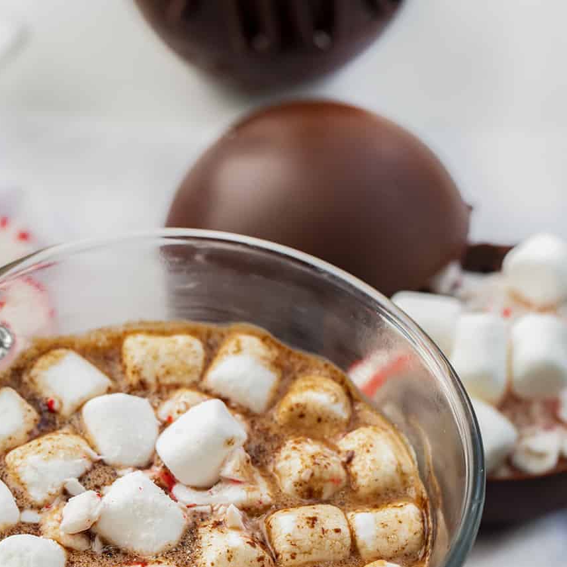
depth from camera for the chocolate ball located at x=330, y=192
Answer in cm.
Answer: 38.9 centimetres
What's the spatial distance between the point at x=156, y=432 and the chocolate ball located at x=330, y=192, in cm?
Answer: 8.4 centimetres
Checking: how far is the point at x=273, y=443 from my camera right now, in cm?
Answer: 33.5 centimetres
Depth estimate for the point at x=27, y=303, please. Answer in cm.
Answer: 35.3 centimetres
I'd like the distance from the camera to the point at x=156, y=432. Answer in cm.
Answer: 33.2 centimetres
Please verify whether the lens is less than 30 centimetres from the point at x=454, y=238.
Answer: Nope
